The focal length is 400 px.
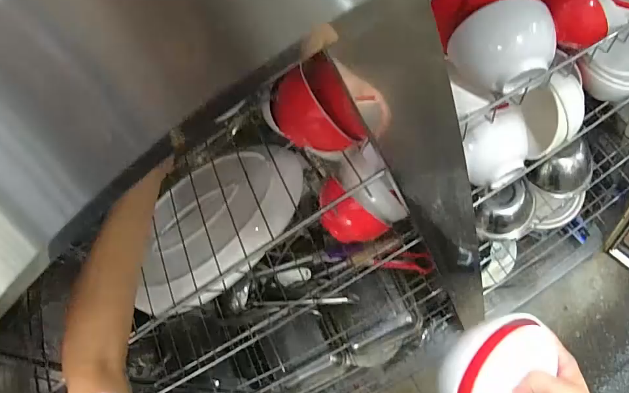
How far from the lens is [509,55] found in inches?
13.30

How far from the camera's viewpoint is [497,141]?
0.448m

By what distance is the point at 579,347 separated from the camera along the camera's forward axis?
1167mm

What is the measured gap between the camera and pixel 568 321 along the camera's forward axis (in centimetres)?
122.0

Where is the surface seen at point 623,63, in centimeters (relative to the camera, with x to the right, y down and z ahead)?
(47.7, -22.2, 46.5)

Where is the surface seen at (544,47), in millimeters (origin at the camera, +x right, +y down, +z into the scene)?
(220, -150, 325)

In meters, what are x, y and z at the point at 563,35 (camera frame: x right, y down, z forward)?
(0.283, -0.194, 0.373)

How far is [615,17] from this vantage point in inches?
11.99

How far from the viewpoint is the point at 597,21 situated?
1.103ft

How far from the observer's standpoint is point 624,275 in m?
1.167

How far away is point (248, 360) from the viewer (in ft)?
3.284

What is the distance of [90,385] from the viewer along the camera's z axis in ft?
0.944
